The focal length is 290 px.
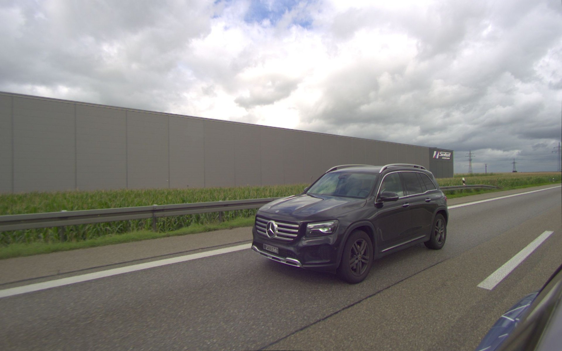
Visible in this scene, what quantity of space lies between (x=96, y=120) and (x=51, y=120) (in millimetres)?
5887

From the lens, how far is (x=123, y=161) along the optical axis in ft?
166

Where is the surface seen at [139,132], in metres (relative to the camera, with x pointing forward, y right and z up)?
(52.44, -24.80, 6.80)

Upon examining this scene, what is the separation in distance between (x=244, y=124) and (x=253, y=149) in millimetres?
5930

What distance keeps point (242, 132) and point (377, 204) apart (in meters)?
63.5

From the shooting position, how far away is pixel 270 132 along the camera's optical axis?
236ft

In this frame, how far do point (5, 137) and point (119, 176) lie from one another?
15402 millimetres

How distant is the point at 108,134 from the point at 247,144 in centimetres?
2840

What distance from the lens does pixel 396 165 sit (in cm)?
534

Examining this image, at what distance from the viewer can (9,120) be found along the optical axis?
41303 millimetres

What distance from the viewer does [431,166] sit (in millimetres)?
6431

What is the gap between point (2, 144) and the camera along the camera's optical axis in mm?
40793

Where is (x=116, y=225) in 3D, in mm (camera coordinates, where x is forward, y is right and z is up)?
(13022, -7213, -2289)

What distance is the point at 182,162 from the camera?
2257 inches

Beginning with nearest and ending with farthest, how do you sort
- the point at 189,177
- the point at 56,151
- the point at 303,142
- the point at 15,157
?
1. the point at 15,157
2. the point at 56,151
3. the point at 189,177
4. the point at 303,142

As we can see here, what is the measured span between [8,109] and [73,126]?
7734mm

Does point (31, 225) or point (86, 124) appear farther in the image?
point (86, 124)

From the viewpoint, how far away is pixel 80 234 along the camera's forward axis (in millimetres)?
11245

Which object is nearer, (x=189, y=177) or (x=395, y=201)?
(x=395, y=201)

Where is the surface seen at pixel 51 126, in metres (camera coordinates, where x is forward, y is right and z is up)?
(44.39, -34.43, 6.75)

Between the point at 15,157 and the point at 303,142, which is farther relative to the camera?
the point at 303,142

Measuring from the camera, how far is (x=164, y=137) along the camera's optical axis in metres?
55.3

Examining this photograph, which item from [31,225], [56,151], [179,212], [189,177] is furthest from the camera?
[189,177]
